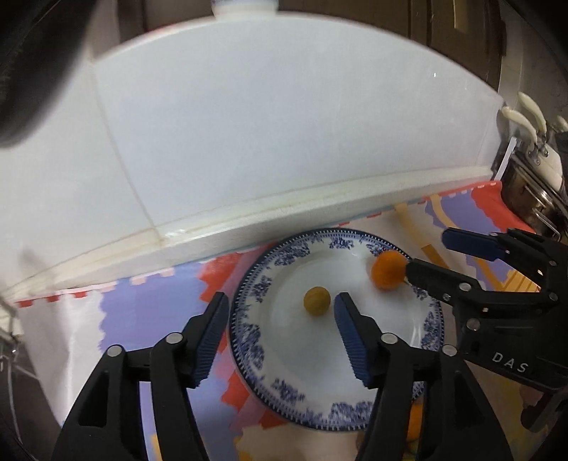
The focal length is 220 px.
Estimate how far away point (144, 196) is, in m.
0.180
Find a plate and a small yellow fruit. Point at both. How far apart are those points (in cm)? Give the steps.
Plate: pixel (290, 356), depth ≈ 17.6 cm
Small yellow fruit: pixel (316, 298), depth ≈ 19.4 cm
Offset across the image ≈ 5.6 cm
Depth offset = 19.4 - 17.6 = 1.8 cm
Straight-line distance = √(offset across the image² + depth offset²) = √(5.6² + 1.8²) = 5.9 cm
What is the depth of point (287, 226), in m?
0.253
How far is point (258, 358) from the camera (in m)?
0.170
